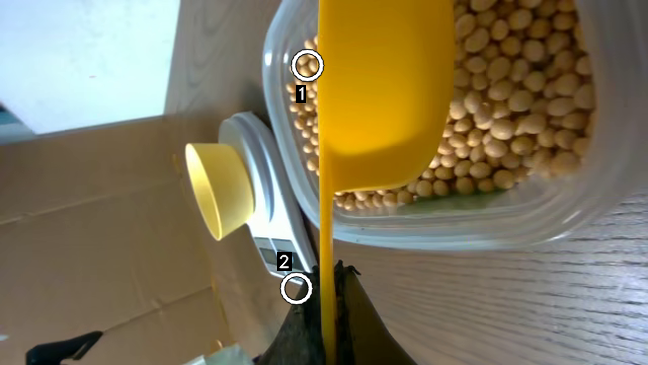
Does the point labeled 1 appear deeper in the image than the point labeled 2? No.
